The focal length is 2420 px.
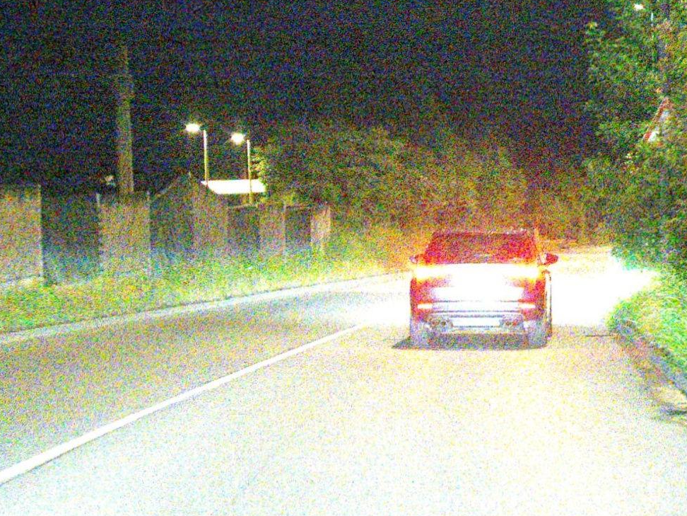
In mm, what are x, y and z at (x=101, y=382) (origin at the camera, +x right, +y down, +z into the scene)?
(-2424, 1242, 24321)

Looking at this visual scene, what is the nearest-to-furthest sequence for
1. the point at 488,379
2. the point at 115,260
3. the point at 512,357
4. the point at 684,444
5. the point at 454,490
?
the point at 454,490 → the point at 684,444 → the point at 488,379 → the point at 512,357 → the point at 115,260

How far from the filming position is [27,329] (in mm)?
33604

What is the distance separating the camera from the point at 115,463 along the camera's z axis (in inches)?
616

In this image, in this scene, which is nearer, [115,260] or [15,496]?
[15,496]

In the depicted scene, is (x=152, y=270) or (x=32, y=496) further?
(x=152, y=270)

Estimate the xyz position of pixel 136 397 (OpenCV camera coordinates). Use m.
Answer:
(-1.88, 1.25, 21.94)

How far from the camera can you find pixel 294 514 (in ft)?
42.6

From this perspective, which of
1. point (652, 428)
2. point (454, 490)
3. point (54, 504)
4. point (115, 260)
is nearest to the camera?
point (54, 504)

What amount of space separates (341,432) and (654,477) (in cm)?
379

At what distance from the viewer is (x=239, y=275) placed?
166 ft

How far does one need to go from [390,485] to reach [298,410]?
5.72m

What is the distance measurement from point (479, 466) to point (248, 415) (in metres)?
4.47

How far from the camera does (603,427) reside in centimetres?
1887

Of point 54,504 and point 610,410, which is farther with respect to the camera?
point 610,410

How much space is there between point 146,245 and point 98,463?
3042 centimetres

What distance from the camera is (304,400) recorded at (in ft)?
71.0

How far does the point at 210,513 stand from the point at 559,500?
2.04 metres

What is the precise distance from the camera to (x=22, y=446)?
17065mm

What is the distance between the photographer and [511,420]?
19.4 meters

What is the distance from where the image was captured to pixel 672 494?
14.1 meters

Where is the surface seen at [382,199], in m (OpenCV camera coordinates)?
(1.30, -1.92, 79.75)

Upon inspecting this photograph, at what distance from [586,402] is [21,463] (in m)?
6.96
